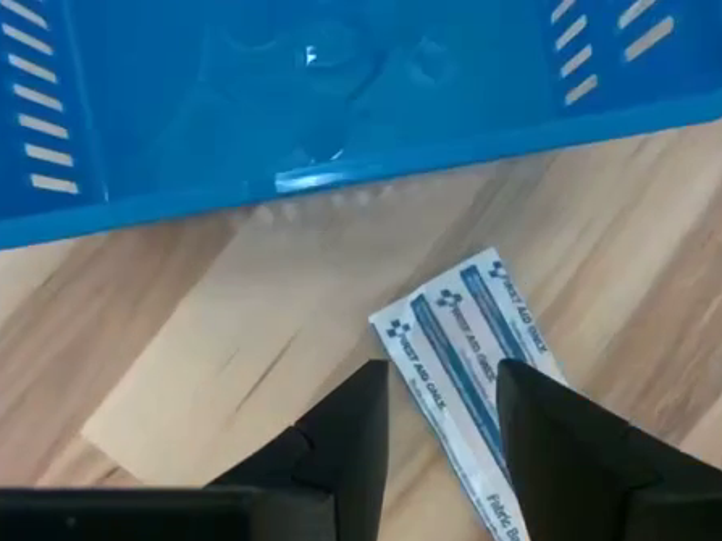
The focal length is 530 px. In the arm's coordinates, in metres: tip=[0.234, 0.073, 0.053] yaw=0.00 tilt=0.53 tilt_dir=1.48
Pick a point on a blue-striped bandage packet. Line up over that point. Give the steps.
Blue-striped bandage packet: at (464, 330)
Where the gripper would land: (430, 387)
Gap right in the picture ~ 0.009 m
Gap up in the picture ~ 0.016 m
Picture right, in the arm's axes = (cos(yaw), sin(yaw)) = (cos(0.00), sin(0.00)) = (1.000, 0.000)
Picture up, in the arm's axes = (-sin(yaw), cos(yaw)) = (0.000, 1.000)
Move = gap right * picture right + gap up * picture up = 0.009 * (1.000, 0.000) + 0.016 * (0.000, 1.000) = (0.009, 0.016) m
Goal = tip + move = (0.234, 0.073) + (0.009, 0.016) = (0.243, 0.089) m
Length of the move = sqrt(0.009**2 + 0.016**2) = 0.018 m
Lined up already (within 0.02 m)? 0.018 < 0.02, so yes
